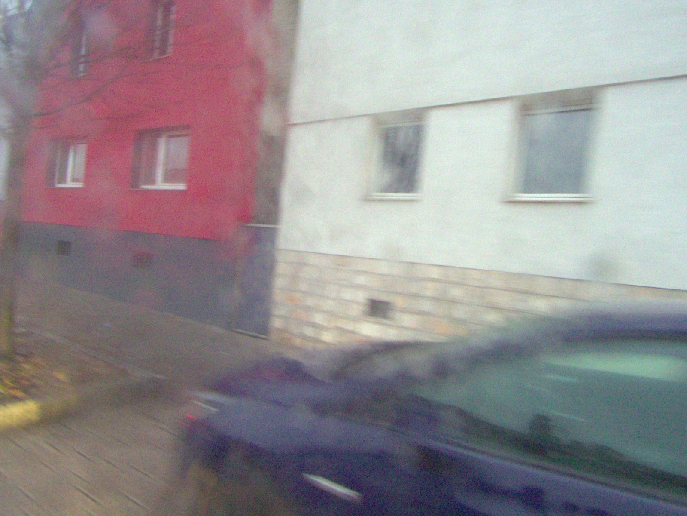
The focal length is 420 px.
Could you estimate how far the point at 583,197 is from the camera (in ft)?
15.3

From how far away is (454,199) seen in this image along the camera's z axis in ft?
17.2

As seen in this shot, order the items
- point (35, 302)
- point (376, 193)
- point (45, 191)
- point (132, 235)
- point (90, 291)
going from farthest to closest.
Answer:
1. point (45, 191)
2. point (90, 291)
3. point (132, 235)
4. point (35, 302)
5. point (376, 193)

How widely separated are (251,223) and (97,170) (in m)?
4.59

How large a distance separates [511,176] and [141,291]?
23.6 feet

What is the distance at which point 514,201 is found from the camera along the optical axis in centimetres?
484

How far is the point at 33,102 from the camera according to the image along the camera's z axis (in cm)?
402

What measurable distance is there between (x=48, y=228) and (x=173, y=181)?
170 inches

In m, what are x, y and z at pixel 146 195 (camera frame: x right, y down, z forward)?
(-4.01, -1.22, 8.64)

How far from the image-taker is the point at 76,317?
685 centimetres

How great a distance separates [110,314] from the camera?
7.41 meters

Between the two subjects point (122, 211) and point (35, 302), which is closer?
point (35, 302)

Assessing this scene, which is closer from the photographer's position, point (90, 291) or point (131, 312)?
point (131, 312)

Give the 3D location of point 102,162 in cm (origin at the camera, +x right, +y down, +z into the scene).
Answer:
(-536, -204, 946)

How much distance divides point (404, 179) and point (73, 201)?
25.3 ft

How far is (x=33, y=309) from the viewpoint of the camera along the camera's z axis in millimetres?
7153

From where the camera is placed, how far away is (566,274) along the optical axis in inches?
176

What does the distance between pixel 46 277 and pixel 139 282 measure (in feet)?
12.2

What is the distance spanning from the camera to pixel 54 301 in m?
7.91

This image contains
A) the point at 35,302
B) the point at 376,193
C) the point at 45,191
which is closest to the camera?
the point at 376,193

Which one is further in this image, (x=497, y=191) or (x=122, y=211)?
(x=122, y=211)

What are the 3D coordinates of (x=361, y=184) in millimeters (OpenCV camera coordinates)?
(251, -996, 6033)

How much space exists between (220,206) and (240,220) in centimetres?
48
